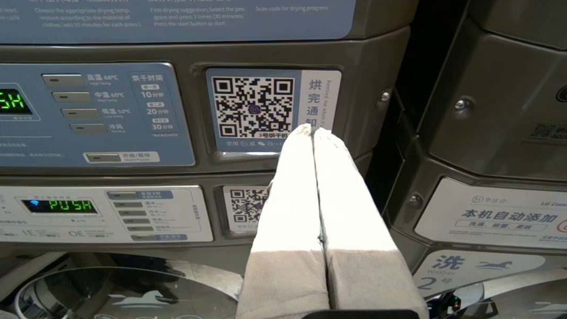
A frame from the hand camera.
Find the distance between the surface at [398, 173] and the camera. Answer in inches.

15.8

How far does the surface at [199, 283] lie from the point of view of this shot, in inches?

21.5

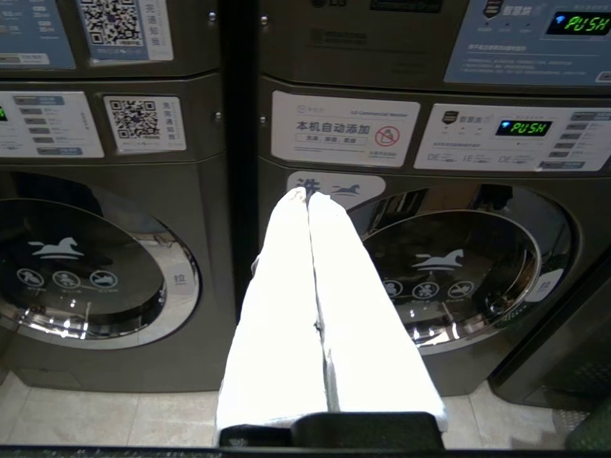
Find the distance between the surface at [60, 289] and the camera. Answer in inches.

32.6

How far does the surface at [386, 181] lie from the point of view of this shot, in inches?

25.5

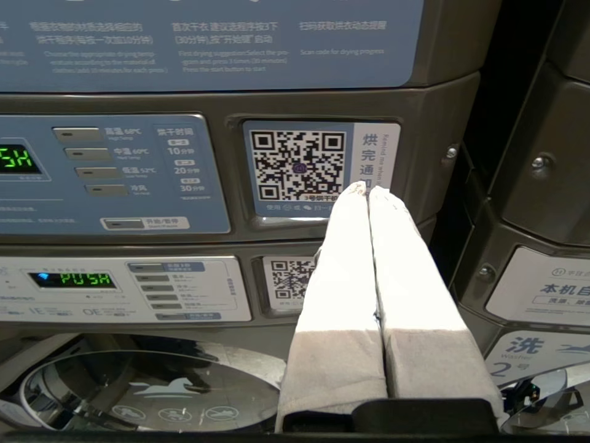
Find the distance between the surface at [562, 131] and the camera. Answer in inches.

10.2

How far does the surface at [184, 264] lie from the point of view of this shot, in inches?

13.7

